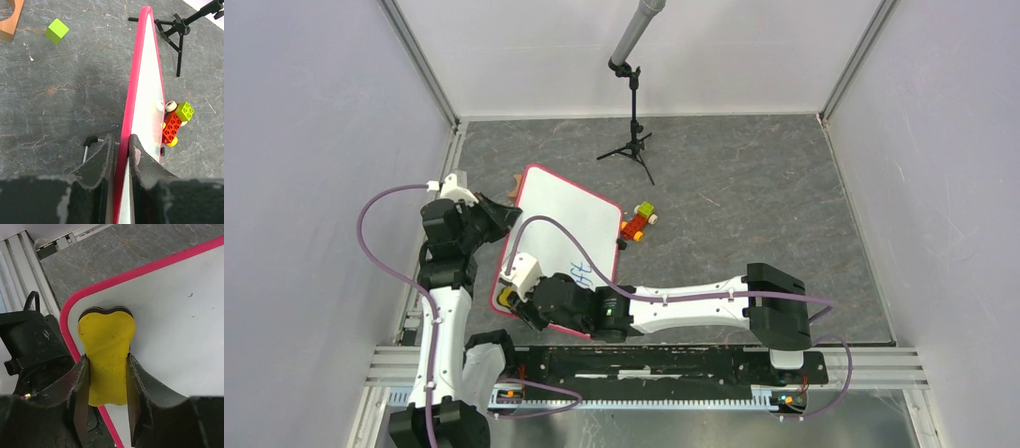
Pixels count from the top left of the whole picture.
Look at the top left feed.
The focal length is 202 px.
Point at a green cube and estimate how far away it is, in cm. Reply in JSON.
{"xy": [57, 30], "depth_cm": 31.7}
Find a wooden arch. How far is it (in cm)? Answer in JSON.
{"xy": [7, 21], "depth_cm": 27.6}
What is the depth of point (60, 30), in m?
0.320
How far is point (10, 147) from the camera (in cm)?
27.1
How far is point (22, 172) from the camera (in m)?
0.274
